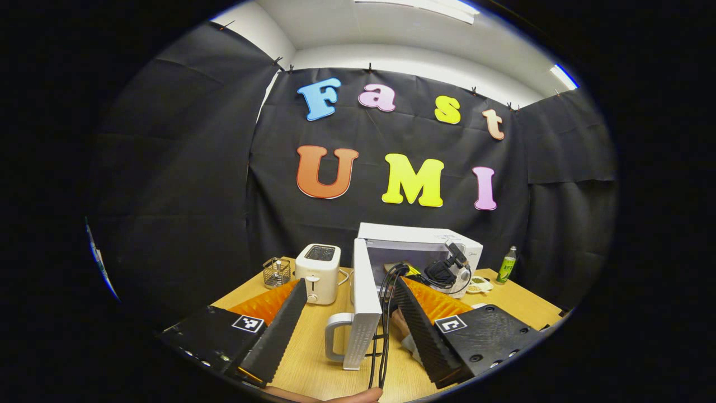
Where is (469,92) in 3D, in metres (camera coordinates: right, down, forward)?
(0.846, -0.954, 0.875)

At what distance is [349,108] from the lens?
3.029 feet

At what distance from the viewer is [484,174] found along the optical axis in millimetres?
893

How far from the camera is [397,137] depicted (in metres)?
0.93

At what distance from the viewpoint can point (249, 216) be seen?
0.89 metres

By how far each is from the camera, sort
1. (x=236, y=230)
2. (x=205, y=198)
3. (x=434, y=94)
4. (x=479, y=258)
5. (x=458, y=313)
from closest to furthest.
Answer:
(x=458, y=313) < (x=479, y=258) < (x=205, y=198) < (x=236, y=230) < (x=434, y=94)

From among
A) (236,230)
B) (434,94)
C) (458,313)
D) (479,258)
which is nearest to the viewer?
(458,313)

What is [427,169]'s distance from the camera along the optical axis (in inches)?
36.41

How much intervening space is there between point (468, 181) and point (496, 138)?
0.49 m

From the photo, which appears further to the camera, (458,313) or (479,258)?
(479,258)

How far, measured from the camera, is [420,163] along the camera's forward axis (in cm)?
92.9

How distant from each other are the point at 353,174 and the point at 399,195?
27.6 centimetres

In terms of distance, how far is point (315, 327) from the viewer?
363mm

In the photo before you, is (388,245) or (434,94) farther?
(434,94)

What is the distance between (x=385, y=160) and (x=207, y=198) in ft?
3.09

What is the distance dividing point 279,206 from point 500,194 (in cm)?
137.4

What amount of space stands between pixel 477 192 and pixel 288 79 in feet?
4.96

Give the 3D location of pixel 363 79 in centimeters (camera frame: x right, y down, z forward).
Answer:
(5.4, -94.8, 91.7)

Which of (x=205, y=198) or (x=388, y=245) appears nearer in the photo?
(x=388, y=245)

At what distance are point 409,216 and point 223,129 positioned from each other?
1.12 m

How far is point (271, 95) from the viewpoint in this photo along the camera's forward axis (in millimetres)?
861

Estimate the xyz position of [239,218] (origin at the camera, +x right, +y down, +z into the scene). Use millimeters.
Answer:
(-634, 83, 829)

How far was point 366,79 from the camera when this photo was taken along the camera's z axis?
0.92 metres
